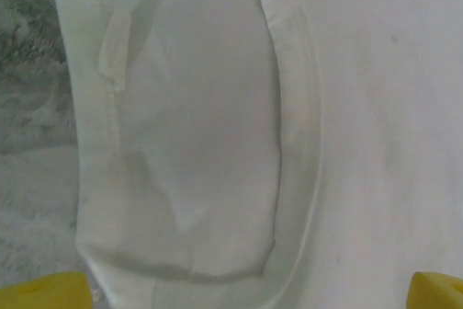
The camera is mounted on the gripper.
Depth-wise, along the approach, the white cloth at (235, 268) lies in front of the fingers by 2 inches.
